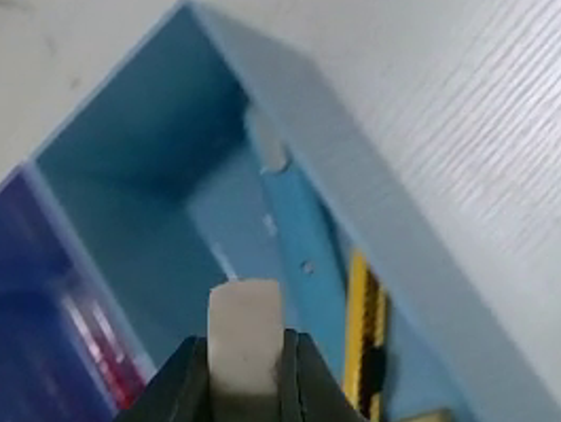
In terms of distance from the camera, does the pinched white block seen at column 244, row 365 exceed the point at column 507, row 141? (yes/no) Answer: No.
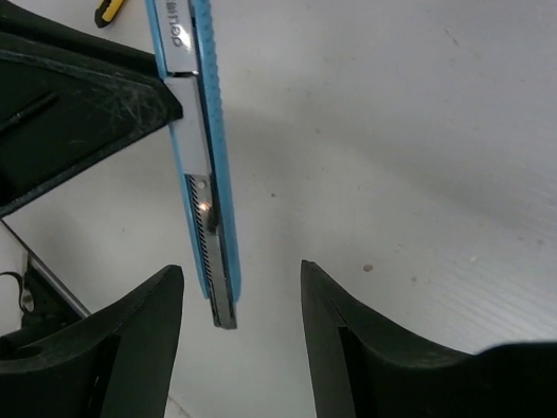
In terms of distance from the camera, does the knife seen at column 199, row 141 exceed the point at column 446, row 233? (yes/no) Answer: No.
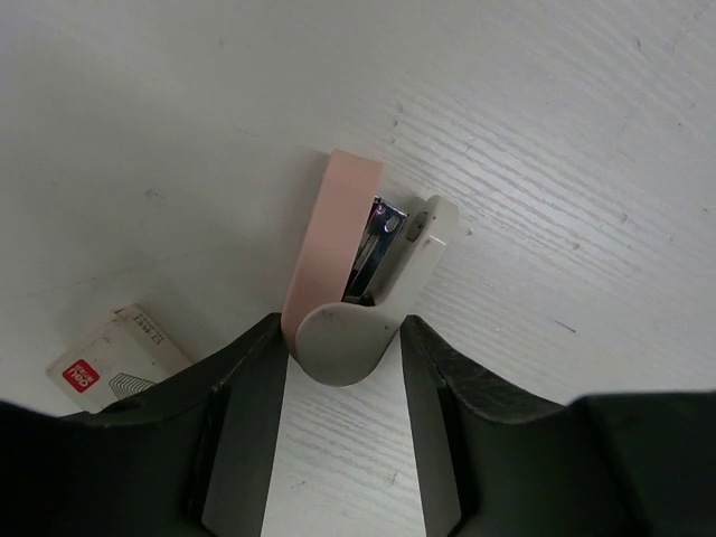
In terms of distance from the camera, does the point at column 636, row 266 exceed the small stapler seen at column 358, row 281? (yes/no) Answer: Yes.
